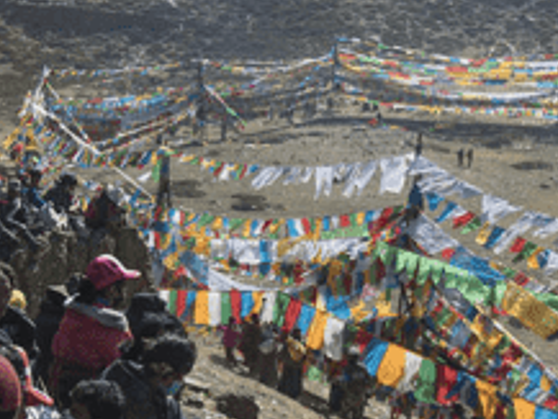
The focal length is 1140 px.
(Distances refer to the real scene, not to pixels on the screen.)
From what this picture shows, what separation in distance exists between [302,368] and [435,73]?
31.8m

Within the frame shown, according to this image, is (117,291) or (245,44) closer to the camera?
(117,291)

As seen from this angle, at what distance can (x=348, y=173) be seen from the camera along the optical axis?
2139cm

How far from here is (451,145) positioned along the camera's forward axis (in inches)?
1503

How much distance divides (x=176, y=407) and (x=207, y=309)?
8.31 m

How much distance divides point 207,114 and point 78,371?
3370cm

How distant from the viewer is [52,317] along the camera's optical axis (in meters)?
6.76

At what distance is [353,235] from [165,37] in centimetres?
3428

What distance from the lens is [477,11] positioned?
182 ft

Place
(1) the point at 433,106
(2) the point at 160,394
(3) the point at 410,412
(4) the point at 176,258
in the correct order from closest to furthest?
1. (2) the point at 160,394
2. (3) the point at 410,412
3. (4) the point at 176,258
4. (1) the point at 433,106

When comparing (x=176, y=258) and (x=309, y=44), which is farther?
(x=309, y=44)

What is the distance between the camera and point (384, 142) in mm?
36255

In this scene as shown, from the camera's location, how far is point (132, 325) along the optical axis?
643cm

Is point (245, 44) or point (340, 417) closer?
point (340, 417)

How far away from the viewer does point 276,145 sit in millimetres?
35726

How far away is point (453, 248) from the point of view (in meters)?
14.2

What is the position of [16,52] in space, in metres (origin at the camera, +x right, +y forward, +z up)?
(-10.10, 44.46, 6.05)

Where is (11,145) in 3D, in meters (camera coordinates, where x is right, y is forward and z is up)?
(-6.07, 26.17, 1.46)

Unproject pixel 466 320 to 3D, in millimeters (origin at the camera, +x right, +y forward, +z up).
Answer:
(2117, 12808, -1246)

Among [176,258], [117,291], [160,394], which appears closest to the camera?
[160,394]

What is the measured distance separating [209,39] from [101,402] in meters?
46.2

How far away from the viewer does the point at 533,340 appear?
20418mm

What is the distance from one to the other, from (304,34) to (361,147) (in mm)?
17156
